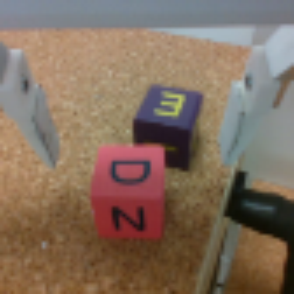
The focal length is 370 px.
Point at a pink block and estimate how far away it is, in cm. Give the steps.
Location: (127, 194)
Opposite edges: (127, 148), (127, 236)
Size in pixels = 236 − 148 = 88 px
Actual size ≈ 4.4 cm
Distance from the camera = focal length × actual size / size in pixels = 370 × 4.4 / 88 = 18.5 cm
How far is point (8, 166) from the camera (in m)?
0.233
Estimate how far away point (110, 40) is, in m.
0.343
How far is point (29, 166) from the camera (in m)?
0.233
